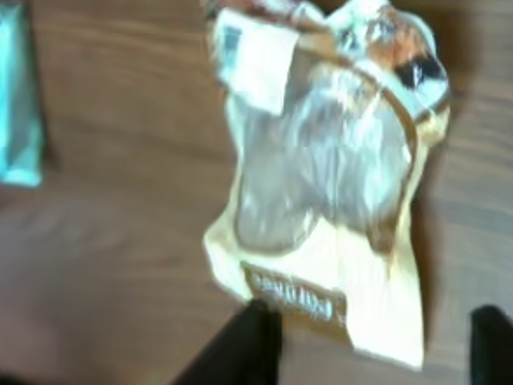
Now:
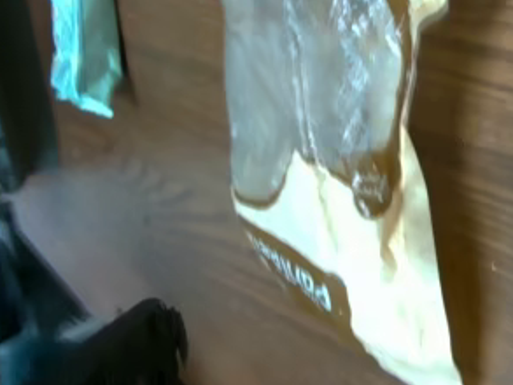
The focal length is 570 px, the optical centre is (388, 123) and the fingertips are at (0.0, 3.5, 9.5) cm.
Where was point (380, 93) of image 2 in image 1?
[396, 184]
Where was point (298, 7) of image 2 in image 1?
[339, 135]
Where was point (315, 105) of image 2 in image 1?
[345, 191]
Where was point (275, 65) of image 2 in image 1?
[316, 168]
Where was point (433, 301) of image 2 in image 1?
[413, 299]
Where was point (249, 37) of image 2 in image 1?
[292, 149]
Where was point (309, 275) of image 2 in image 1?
[313, 296]
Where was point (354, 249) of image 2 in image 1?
[358, 275]
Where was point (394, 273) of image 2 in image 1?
[391, 286]
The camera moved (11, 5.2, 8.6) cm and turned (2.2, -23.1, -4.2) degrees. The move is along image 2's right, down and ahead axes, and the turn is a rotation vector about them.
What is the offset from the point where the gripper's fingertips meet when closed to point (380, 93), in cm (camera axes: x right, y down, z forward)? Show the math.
Match in image 1: (396, 184)
Lens distortion: small
Corrected for the turn = (396, 184) rotated by (-2.2, 23.1, 4.2) degrees = (635, 223)
Disparity in x = 635 - 380 = 255 px
Pixels from centre = 635 - 388 = 247 px
Depth = (focal length * move right - pixels from centre * move ahead) / disparity = (570 * 11 - 247 * 8.6) / 255 = (6270 - 2124.2) / 255 = 4145.8 / 255 = 16.3 cm
Right of the camera = (x - centre x) * depth / focal length = (380 - 388) * 16.3 / 570 = -0.2 cm
Down from the camera = (y - centre y) * depth / focal length = (93 - 123) * 16.3 / 570 = -0.9 cm
Offset = (right, down, depth) - fingertips = (-0.2, -0.9, 16.3) - (0.0, 3.5, 9.5) = (-0.2, -4.4, 6.8) cm
Between the fingers? no
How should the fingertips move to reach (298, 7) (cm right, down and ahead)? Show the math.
Match in image 1: (339, 135)
Lens distortion: small
Corrected for the turn = (339, 135) rotated by (-2.2, 23.1, 4.2) degrees = (574, 163)
Disparity in x = 574 - 298 = 276 px
Pixels from centre = 574 - 388 = 186 px
Depth = (focal length * move right - pixels from centre * move ahead) / disparity = (570 * 11 - 186 * 8.6) / 276 = (6270 - 1599.6) / 276 = 4670.4 / 276 = 16.9 cm
Right of the camera = (x - centre x) * depth / focal length = (298 - 388) * 16.9 / 570 = -2.7 cm
Down from the camera = (y - centre y) * depth / focal length = (7 - 123) * 16.9 / 570 = -3.4 cm
Offset = (right, down, depth) - fingertips = (-2.7, -3.4, 16.9) - (0.0, 3.5, 9.5) = (-2.7, -6.9, 7.4) cm
Between the fingers? no
